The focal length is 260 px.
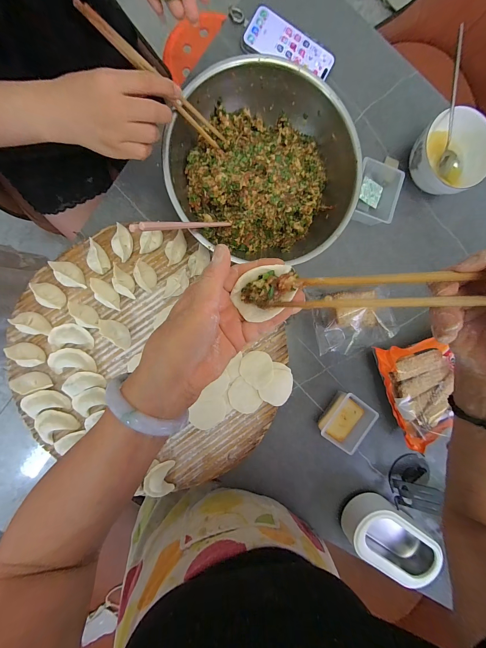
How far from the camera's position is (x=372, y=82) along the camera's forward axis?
0.457m

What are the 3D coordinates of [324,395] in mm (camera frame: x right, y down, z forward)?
(153, 135, 485)

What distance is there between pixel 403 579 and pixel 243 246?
2.118 feet

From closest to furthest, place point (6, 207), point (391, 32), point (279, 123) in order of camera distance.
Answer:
1. point (279, 123)
2. point (6, 207)
3. point (391, 32)

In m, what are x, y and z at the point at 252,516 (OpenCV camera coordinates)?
(0.015, 0.295, 0.397)

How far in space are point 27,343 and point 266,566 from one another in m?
0.447

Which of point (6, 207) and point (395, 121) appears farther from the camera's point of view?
point (6, 207)

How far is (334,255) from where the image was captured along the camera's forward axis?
470mm

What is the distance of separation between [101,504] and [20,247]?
1.228 m

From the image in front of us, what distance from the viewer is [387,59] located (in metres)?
0.454

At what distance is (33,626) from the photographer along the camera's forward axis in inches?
6.90

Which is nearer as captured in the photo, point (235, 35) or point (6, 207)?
point (235, 35)

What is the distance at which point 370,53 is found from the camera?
1.488 feet

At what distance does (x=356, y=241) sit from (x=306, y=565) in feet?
1.606

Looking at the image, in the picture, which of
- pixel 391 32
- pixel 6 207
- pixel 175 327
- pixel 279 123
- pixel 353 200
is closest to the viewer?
pixel 175 327

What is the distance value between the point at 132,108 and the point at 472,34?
0.981m

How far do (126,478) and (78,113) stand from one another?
14.40 inches

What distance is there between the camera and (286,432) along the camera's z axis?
48.1 cm

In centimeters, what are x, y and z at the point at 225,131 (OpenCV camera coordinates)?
(-2.6, -28.4, 38.2)

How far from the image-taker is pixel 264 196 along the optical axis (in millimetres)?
381

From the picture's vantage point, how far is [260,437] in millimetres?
453

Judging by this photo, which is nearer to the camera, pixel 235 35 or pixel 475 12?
pixel 235 35

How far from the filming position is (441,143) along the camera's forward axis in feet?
1.460
